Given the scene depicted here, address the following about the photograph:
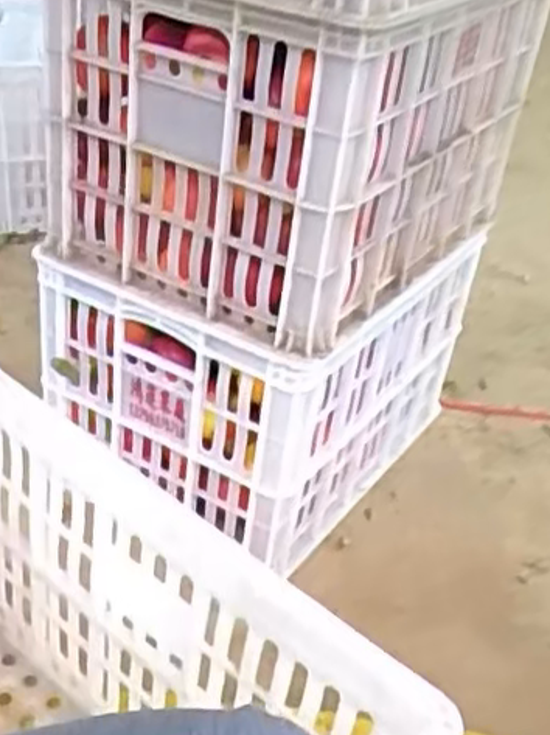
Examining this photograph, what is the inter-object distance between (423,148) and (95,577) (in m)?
0.509

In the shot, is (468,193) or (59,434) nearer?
(59,434)

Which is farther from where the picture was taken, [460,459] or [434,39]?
[460,459]

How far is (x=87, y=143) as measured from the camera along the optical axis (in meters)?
0.950

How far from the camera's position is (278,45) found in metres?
0.796

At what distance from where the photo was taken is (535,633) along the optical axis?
1.056m

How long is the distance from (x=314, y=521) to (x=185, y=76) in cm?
51.8

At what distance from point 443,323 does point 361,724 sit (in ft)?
2.469

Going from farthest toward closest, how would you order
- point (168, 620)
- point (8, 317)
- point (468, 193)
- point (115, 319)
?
point (8, 317)
point (468, 193)
point (115, 319)
point (168, 620)

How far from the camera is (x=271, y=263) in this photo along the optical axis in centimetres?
88.5

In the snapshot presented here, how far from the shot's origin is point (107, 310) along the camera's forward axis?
39.61 inches

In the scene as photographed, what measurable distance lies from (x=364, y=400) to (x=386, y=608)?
0.237m

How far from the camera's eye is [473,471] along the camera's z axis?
1.290 meters

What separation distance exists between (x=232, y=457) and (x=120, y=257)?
0.769 ft

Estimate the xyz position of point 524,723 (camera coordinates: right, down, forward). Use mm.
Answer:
(251, 358, 954)

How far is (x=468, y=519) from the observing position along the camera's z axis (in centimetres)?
119.8

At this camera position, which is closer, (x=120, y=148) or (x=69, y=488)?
(x=69, y=488)

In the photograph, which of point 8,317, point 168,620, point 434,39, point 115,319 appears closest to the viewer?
point 168,620

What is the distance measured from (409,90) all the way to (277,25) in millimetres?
140

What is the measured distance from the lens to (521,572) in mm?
1129

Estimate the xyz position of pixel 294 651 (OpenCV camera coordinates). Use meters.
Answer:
(0.013, 0.186, 0.618)

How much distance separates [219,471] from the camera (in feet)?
3.334

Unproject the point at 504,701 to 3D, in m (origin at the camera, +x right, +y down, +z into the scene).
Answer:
(0.236, 0.344, 0.977)
